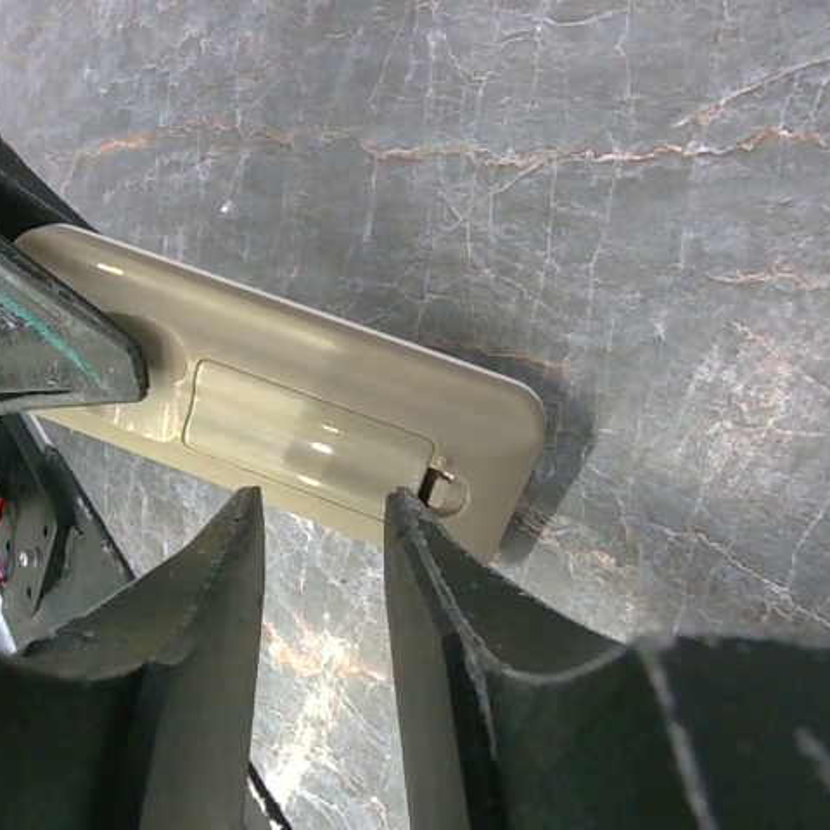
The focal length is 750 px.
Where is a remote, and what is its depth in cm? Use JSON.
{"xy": [293, 407], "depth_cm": 16.5}
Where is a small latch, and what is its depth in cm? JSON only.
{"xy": [443, 485], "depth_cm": 16.4}
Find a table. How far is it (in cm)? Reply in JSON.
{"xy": [727, 260], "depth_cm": 14.7}
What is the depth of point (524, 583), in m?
0.18
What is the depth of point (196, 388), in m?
0.17
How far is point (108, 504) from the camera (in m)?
0.35
